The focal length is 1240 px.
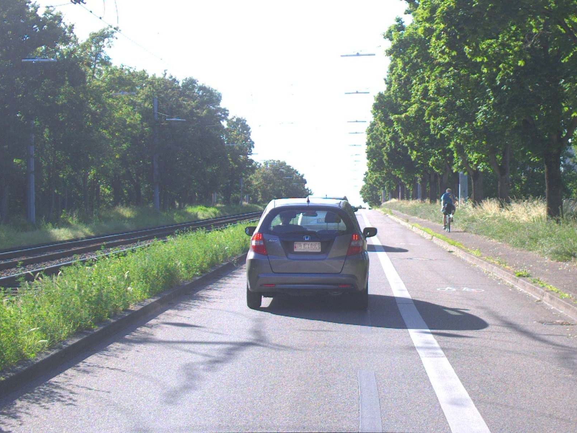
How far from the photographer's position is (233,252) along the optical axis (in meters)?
26.5

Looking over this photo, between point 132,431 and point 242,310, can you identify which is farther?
point 242,310

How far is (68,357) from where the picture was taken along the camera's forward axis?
438 inches

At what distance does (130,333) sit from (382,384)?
4.40 m

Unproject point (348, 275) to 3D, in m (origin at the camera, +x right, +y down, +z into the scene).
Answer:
(0.76, 0.75, 15.79)

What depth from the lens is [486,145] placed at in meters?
49.3

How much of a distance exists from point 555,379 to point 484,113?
3704cm

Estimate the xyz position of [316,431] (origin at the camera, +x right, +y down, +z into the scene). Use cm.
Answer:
(18, 141, 815)

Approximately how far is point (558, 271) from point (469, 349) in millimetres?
11064

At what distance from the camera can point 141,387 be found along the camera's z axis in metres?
9.96

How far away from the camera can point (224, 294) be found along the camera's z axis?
759 inches

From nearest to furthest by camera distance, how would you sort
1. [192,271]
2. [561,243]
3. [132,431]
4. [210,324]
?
[132,431]
[210,324]
[192,271]
[561,243]

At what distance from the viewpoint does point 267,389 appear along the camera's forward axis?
390 inches

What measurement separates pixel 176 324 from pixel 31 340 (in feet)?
14.2

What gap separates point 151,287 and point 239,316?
168cm

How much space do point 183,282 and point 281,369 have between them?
788 cm

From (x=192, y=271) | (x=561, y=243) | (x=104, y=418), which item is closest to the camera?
(x=104, y=418)

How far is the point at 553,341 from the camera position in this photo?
13454mm

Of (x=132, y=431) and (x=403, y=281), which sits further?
(x=403, y=281)

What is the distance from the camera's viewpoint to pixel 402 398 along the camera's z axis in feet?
31.2

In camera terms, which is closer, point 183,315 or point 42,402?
point 42,402

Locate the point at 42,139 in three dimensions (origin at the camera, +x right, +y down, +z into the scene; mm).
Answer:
(-12898, -4042, 65077)

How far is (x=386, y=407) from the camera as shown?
30.0 ft
